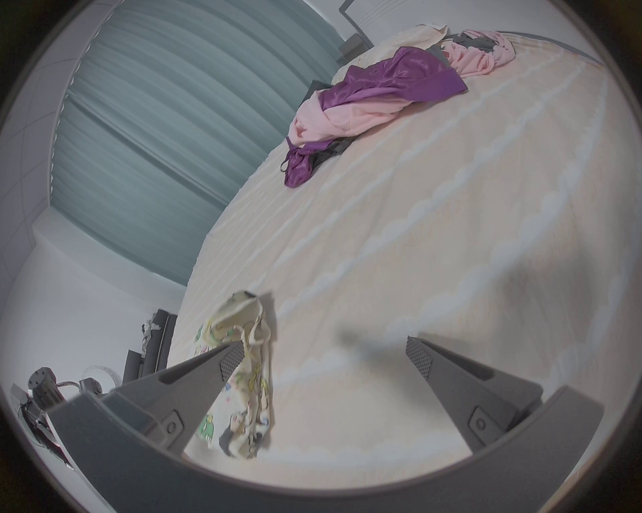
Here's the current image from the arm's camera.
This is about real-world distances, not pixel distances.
### The point at (382, 306) from the point at (203, 144), distance?
171.0 centimeters

### Could you estimate how far the point at (252, 297) is from the camera?
21.2 centimeters.

### What's the distance to the point at (312, 107) from the camera position?
It's about 26.3 centimeters away.

### How far is the point at (229, 327) from where the picture was taken?
Close to 17.6 centimeters.

### In this picture, how far from the camera is the point at (373, 367)?
Its depth is about 10.5 centimeters.

### Compared to the point at (296, 393), how much farther from the lens is the point at (203, 144)?
Something like 97.2 centimeters.

### Guess how far the point at (382, 306) is from the lens.
Looks like 12.4 centimeters.

